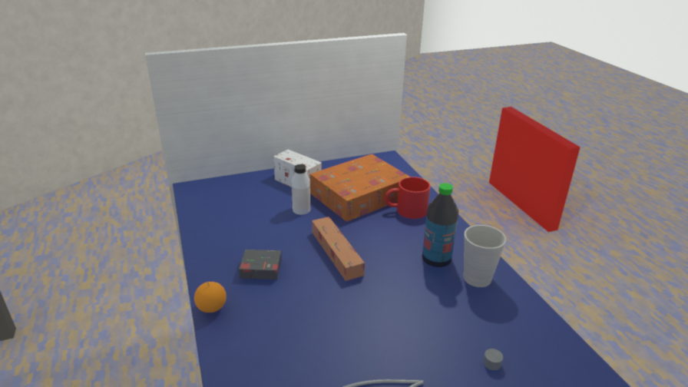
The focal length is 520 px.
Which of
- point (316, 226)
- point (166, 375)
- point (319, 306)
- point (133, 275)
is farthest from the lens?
point (133, 275)

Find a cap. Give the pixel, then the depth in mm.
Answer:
(493,359), 939 mm

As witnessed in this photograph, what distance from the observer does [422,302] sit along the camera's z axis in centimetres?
109.7

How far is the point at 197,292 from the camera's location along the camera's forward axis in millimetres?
1040

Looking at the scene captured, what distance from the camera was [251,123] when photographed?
4.943ft

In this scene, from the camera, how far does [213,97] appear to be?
4.696 ft

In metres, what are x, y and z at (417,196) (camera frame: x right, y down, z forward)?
(0.189, 0.009, 1.337)

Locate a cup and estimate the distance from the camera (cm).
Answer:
[480,256], 108.8 cm

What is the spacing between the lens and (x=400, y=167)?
162.3 cm

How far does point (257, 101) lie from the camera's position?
1481mm

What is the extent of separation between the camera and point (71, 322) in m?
2.29

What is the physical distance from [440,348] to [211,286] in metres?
0.47

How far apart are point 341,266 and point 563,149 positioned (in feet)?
6.47

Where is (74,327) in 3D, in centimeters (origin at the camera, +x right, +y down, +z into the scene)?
(-117.3, 58.2, 226.0)

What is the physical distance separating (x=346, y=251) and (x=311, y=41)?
0.63m

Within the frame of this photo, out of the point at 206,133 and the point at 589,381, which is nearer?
the point at 589,381

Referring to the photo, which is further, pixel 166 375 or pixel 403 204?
pixel 166 375

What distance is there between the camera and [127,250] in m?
2.74

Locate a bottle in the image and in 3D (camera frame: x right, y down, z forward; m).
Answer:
[440, 228], at (0.212, 0.077, 1.144)

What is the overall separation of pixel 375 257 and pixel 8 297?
205.0cm
